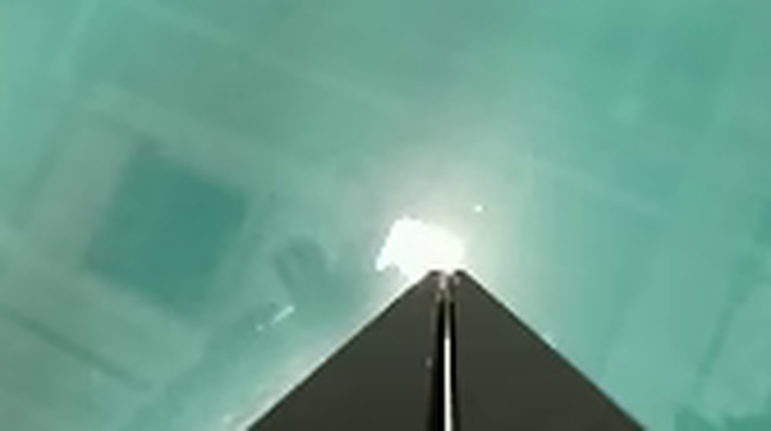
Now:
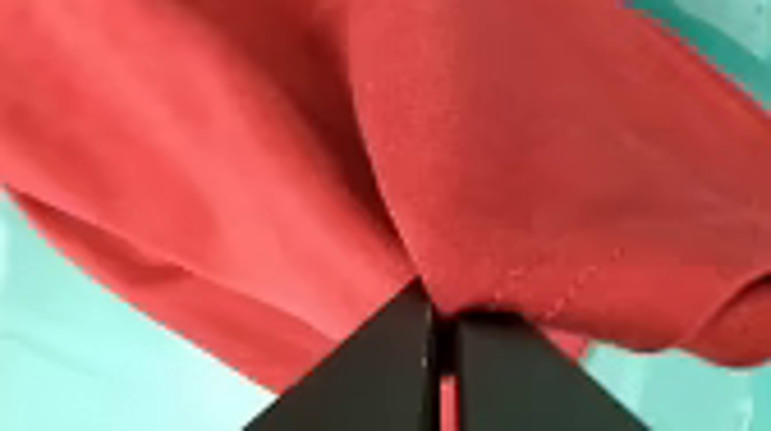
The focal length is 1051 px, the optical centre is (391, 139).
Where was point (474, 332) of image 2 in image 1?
on the gripper
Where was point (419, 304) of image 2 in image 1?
on the gripper
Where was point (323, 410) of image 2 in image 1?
on the gripper
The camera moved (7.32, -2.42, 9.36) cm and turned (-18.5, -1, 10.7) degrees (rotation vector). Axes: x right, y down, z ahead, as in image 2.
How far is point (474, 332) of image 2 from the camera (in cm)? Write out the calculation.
Match in image 1: it moves with the camera, so can't triangulate
Estimated depth ≈ 14.0 cm
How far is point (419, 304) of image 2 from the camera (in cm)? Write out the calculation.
Match in image 1: it moves with the camera, so can't triangulate
Estimated depth ≈ 15.1 cm
